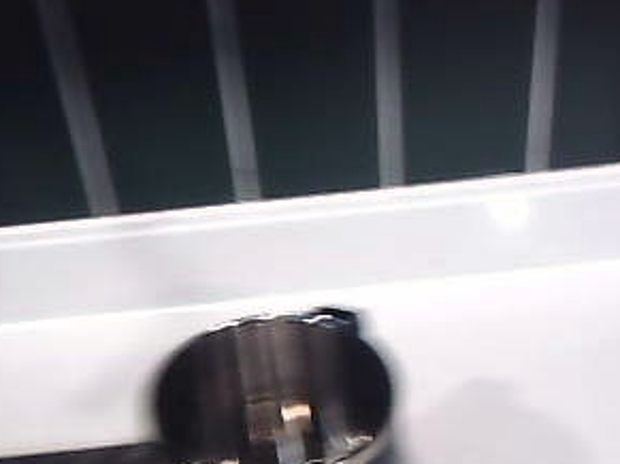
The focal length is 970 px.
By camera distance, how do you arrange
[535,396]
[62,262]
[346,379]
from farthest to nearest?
1. [62,262]
2. [535,396]
3. [346,379]

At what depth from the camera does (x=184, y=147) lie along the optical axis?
501 millimetres

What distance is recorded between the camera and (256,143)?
0.503 metres

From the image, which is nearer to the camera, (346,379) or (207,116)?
(346,379)

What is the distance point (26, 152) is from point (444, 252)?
0.225 meters

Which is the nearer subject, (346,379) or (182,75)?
(346,379)

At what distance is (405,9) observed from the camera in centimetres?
47.2

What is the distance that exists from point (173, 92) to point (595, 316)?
0.244 m

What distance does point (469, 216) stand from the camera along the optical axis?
1.696 ft

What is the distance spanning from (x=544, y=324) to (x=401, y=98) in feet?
0.450

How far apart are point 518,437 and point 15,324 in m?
0.279

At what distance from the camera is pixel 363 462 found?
28.7 centimetres

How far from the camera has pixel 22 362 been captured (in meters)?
0.505

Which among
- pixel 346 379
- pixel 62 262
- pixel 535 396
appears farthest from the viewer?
pixel 62 262

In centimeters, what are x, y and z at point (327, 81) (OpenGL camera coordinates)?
(0.8, 7.3, -48.8)

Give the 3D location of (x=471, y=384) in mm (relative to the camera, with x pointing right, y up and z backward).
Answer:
(79, -74, -469)

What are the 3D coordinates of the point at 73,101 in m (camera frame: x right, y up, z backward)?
(-0.116, 0.064, -0.484)

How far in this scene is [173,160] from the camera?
0.505m

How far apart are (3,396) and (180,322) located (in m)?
0.101

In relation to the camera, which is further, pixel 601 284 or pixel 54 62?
pixel 601 284

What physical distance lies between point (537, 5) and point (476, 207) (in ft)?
0.339

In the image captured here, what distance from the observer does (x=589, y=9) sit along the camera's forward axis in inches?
18.88

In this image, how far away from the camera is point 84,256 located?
1.684ft
